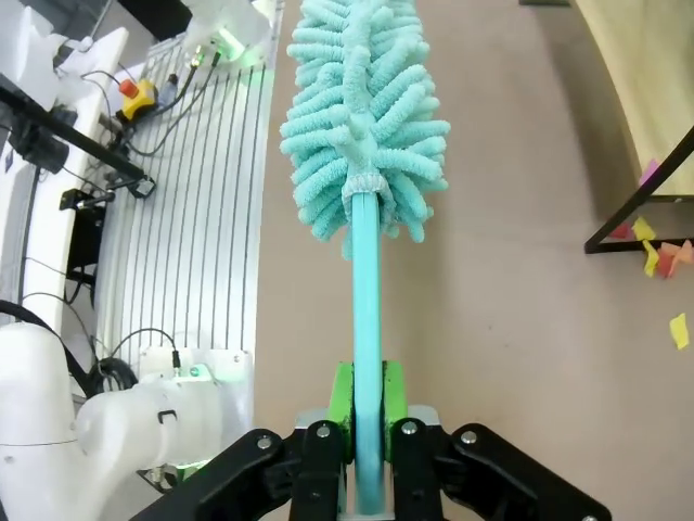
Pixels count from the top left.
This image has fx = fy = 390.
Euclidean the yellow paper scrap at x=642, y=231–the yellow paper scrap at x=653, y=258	35 mm
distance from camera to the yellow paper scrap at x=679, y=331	326 mm
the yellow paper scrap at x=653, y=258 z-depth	348 mm
